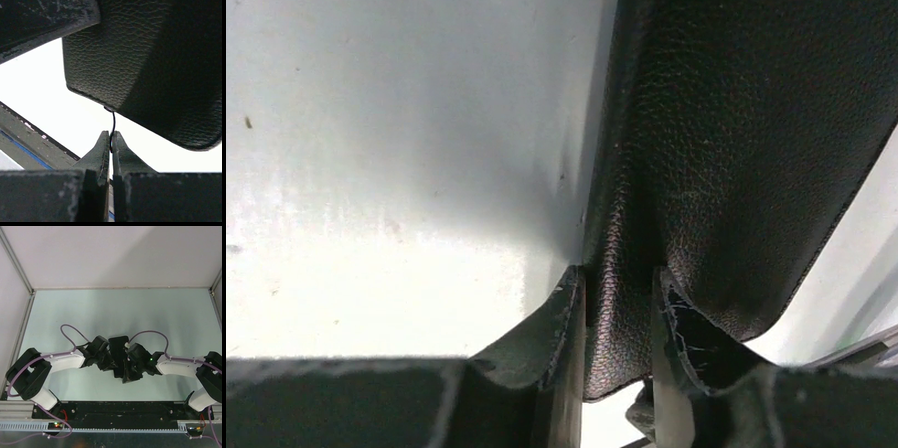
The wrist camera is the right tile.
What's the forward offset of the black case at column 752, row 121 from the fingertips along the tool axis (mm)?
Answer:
30
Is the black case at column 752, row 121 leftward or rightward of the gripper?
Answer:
right
